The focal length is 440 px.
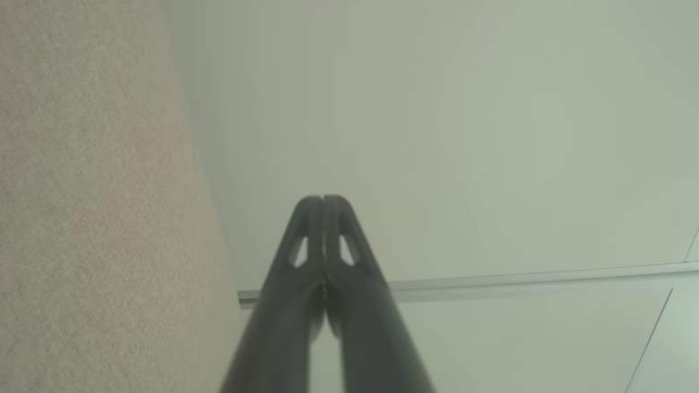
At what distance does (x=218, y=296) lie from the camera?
1.489 feet

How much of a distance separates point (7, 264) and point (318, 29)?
0.619 m

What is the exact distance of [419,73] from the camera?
2.483 ft

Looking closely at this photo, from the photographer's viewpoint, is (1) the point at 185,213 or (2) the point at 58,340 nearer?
(2) the point at 58,340

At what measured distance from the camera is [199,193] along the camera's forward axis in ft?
1.395

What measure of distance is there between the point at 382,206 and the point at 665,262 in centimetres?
63.7

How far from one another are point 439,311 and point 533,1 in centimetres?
69.2

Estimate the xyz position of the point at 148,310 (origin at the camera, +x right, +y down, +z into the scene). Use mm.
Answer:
(-135, 77, 291)

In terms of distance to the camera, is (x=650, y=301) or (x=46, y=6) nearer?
(x=46, y=6)

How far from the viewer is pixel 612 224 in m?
0.909

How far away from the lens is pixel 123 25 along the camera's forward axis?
0.288 meters

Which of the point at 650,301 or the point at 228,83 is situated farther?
the point at 650,301

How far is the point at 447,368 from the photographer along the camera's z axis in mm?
1163

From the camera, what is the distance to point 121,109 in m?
0.273

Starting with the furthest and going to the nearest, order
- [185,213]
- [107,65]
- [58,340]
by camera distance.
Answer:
[185,213] → [107,65] → [58,340]

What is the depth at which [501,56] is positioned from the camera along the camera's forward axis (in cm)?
75.1

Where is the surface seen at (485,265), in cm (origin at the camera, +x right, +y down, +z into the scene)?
(30.3, 15.3, 99.8)

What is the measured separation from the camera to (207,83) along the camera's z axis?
2.399 feet

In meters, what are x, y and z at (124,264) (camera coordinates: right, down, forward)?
(-0.138, 0.042, 0.263)

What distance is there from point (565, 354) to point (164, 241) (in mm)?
1168

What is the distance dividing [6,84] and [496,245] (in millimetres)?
933

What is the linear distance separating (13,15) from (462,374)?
1224 mm

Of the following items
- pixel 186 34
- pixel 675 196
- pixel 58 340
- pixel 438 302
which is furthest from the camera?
pixel 438 302
